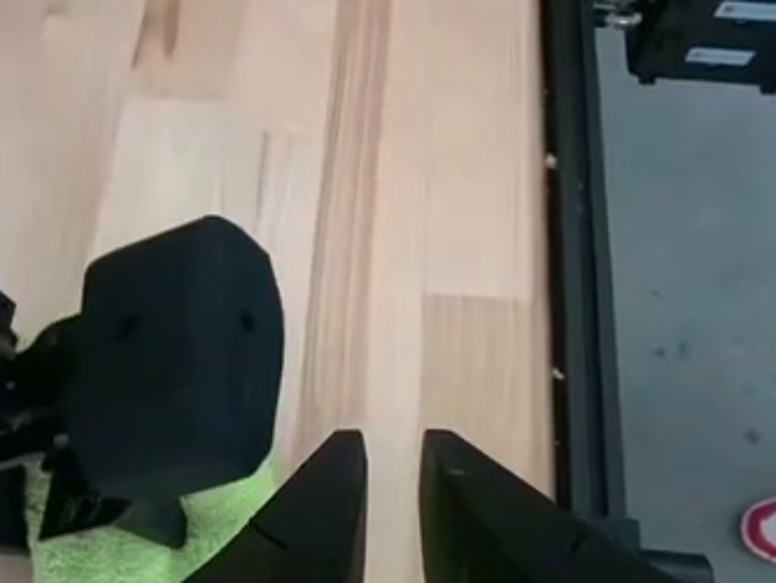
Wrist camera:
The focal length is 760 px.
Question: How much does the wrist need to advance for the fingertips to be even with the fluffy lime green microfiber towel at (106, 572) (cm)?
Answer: ~12.4 centimeters

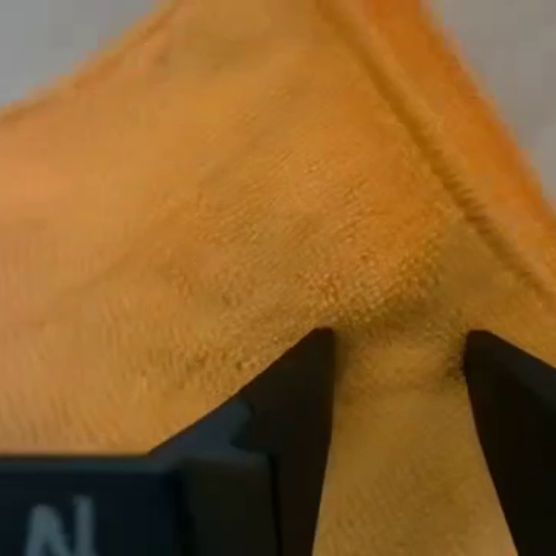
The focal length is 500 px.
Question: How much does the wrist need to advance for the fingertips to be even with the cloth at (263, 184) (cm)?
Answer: ~2.0 centimeters

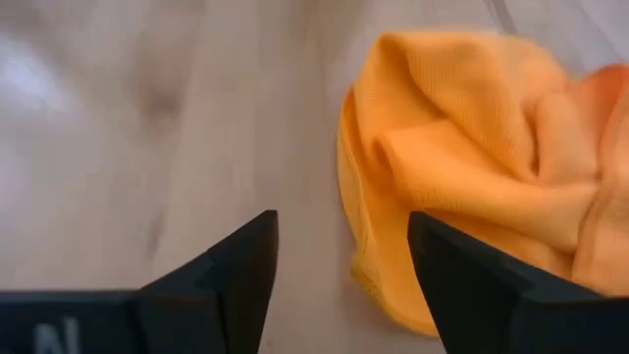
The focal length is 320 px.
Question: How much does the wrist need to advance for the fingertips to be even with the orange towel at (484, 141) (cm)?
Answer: ~7.7 centimeters

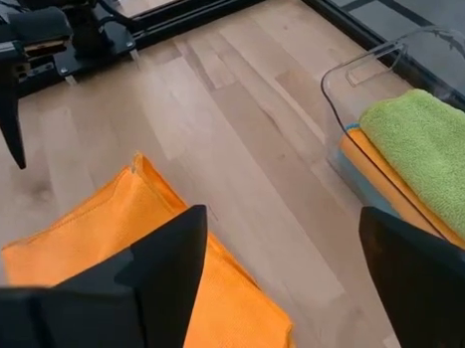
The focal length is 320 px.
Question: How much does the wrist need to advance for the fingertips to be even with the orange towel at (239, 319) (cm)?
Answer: ~12.9 centimeters

